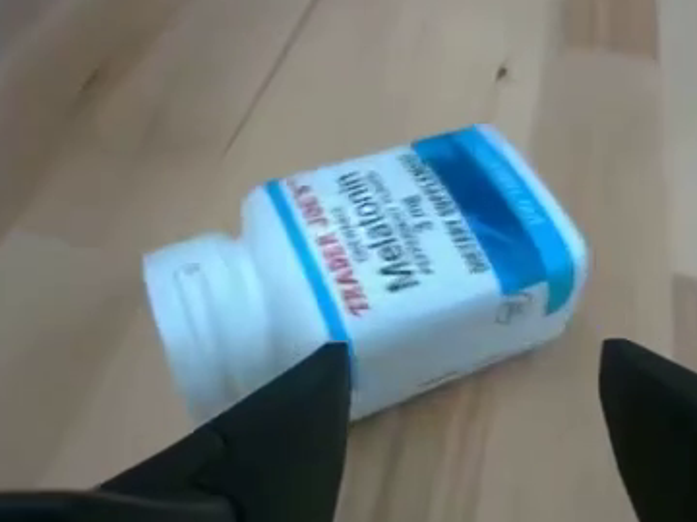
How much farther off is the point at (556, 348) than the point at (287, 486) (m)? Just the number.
0.080
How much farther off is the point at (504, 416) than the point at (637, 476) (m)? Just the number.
0.055
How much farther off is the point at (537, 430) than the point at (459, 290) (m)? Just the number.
0.022
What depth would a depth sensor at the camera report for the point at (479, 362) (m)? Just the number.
0.137
